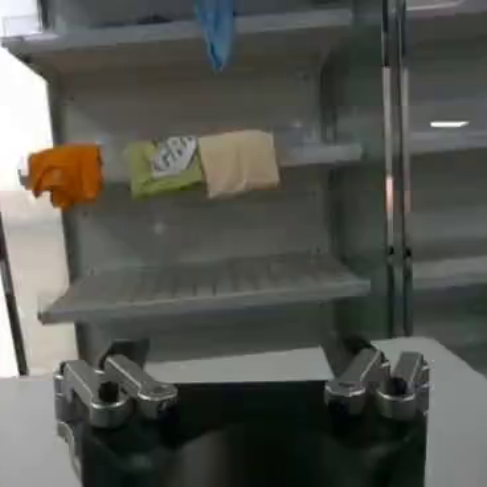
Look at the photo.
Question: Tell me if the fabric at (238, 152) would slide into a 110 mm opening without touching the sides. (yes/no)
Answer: no

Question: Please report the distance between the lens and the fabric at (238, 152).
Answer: 1128 mm

